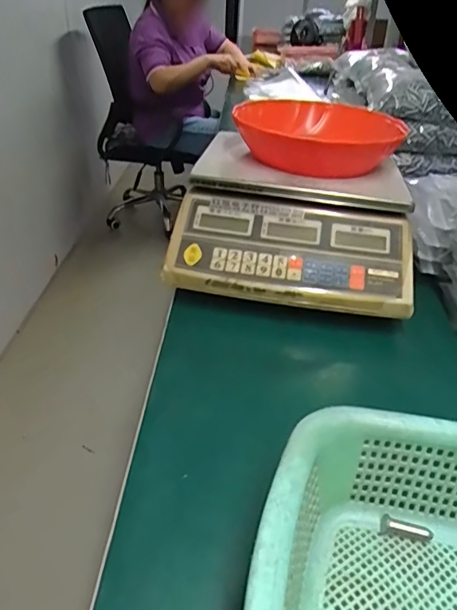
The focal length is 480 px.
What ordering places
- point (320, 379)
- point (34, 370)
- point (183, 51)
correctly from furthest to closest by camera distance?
point (183, 51), point (34, 370), point (320, 379)

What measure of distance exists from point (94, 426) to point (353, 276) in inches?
47.47

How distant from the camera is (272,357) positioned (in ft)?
1.557

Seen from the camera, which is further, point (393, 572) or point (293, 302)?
point (293, 302)

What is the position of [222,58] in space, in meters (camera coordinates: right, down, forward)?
(-0.021, -0.852, 1.646)

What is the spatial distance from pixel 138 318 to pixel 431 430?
1267 mm

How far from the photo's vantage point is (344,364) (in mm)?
488

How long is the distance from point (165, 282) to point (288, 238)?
0.140m

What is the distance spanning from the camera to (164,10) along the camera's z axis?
166.4 cm

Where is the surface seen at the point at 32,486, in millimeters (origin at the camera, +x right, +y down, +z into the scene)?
(-591, 547, 1433)

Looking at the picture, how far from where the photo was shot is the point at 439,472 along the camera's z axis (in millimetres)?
288

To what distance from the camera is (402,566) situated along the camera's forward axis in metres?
0.286

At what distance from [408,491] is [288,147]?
368 mm

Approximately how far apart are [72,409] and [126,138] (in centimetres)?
118.6

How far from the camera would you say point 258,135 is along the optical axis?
20.86 inches

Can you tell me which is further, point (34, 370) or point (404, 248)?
point (34, 370)

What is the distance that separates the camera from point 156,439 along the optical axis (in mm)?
369

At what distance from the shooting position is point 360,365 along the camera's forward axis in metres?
0.488

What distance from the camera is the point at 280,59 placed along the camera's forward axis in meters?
1.978

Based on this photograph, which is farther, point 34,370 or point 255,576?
point 34,370

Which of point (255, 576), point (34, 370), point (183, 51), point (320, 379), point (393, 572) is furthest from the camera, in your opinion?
point (183, 51)

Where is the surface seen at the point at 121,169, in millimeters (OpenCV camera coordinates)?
(-575, -729, 2558)

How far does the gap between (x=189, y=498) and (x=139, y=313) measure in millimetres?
1153
